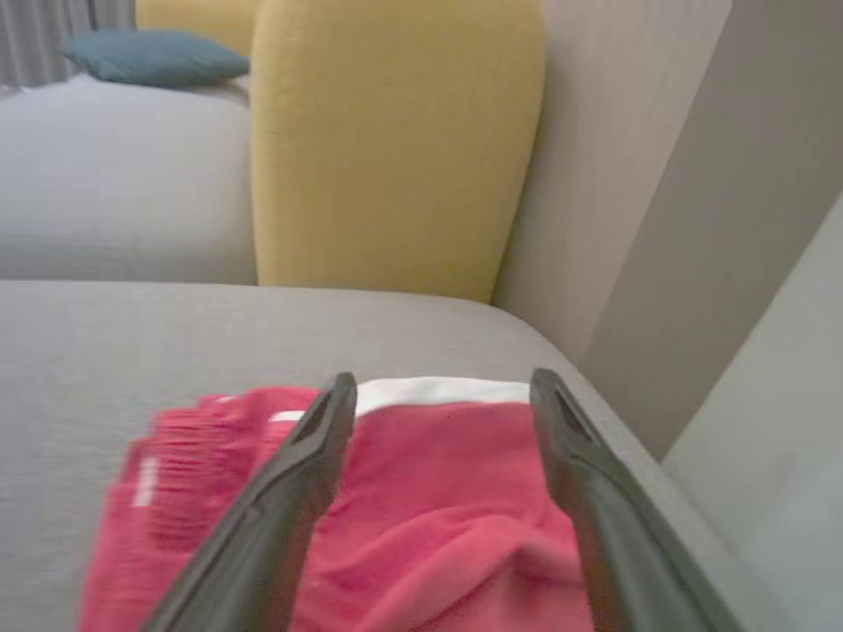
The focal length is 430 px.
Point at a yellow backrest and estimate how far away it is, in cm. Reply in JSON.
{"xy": [392, 141], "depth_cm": 44.0}
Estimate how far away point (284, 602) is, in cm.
6.8
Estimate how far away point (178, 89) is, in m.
1.330
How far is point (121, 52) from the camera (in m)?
1.228
